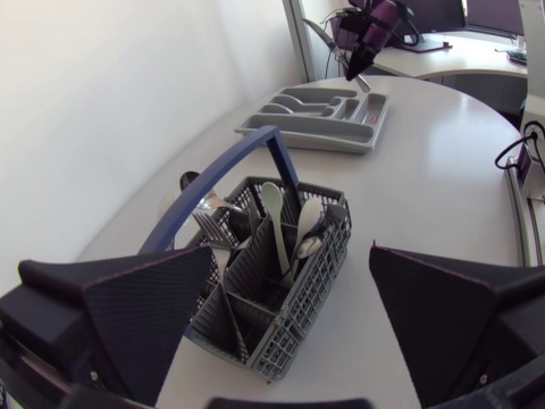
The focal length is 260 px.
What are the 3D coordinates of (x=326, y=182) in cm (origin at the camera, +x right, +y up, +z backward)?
(10.5, 4.3, -49.3)

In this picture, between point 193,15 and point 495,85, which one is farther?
point 495,85

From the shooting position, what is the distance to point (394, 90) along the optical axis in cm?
72.0

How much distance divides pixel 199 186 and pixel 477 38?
225.7 cm

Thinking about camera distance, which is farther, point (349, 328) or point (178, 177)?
point (178, 177)

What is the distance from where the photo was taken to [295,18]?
30.97 inches

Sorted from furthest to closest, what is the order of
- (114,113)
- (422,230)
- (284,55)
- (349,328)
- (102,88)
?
1. (284,55)
2. (114,113)
3. (102,88)
4. (422,230)
5. (349,328)

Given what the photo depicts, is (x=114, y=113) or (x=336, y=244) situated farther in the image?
(x=114, y=113)

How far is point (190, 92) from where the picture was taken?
2.559 ft

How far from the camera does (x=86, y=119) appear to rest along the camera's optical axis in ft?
1.686

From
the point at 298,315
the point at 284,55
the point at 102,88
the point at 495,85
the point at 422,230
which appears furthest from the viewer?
the point at 495,85

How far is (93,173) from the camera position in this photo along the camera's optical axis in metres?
0.566

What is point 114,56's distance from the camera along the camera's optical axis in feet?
1.709

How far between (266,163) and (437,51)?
1210 mm

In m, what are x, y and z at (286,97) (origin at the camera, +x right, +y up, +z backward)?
(0.041, 0.328, -0.741)

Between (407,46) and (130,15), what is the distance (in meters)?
1.351

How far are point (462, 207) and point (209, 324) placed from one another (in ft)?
1.369

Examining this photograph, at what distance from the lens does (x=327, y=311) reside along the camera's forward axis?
1.028 feet

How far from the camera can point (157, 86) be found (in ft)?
2.198

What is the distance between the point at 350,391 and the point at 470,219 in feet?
1.042

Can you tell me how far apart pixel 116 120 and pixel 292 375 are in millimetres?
705

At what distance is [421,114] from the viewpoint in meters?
0.580

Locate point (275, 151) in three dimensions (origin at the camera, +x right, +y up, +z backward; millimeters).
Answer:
(3, 59, -286)
